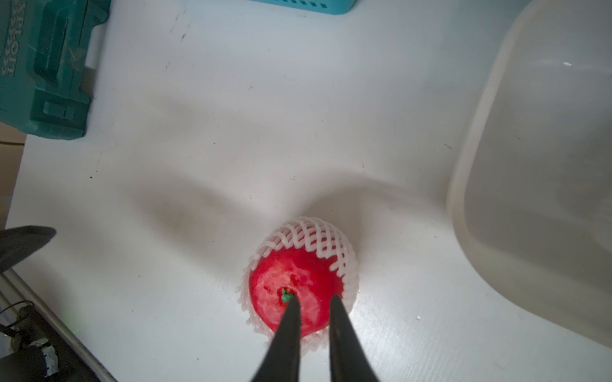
For this photo, is the point at (259,223) or the point at (409,66) closer to the camera? Use a full sentence.
Between the point at (259,223) and the point at (409,66), the one closer to the camera is the point at (409,66).
what is the distance from camera to the point at (78,257) minus the distance to the point at (180,93)
Use a full sentence.
The front-to-back separation from the point at (180,93) back to the point at (78,257) is 0.049m.
Measure how far the point at (409,66) and the point at (180,93) are from each other. Use a full sentence.
The estimated distance from the point at (180,93) to the point at (409,66) is 0.251m.
Estimate the distance from the camera to the point at (443,340). Use a full sentence.
The z-distance from the camera to the point at (443,340) is 0.164m.
Find the depth of the point at (87,59). Use a full sentence.
The distance from the camera to the point at (87,59) is 0.321m.
depth of the point at (426,76)
Use a full sentence.
Looking through the camera, the point at (426,76) is about 0.174m away.
